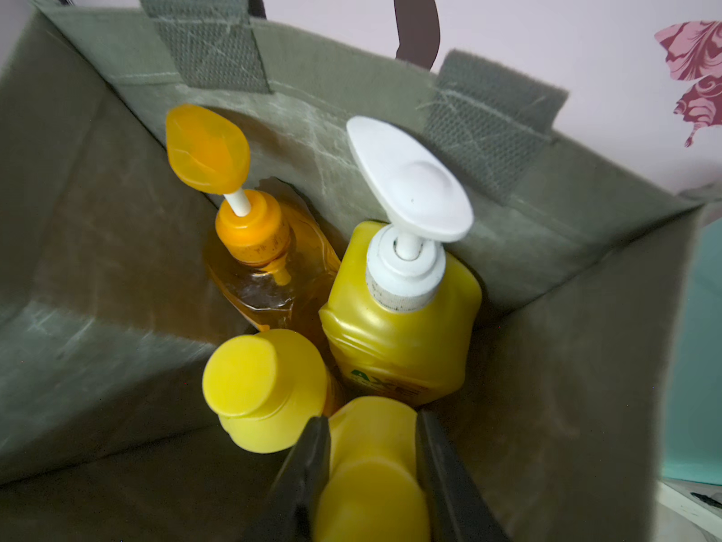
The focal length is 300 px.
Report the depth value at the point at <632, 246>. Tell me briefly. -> Roughly 94 mm from the viewpoint.
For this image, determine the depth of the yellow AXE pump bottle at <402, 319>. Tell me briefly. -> Looks like 147 mm.
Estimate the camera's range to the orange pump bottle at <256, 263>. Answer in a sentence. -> It's roughly 178 mm from the lens.
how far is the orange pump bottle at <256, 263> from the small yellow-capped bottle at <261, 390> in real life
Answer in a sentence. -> The distance is about 80 mm.
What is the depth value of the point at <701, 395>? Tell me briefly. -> Maybe 240 mm.
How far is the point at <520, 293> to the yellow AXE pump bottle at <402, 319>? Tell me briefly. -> About 63 mm, straight-line.
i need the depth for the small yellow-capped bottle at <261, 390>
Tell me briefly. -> Close to 117 mm.
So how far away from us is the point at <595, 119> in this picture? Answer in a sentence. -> Its depth is about 351 mm.
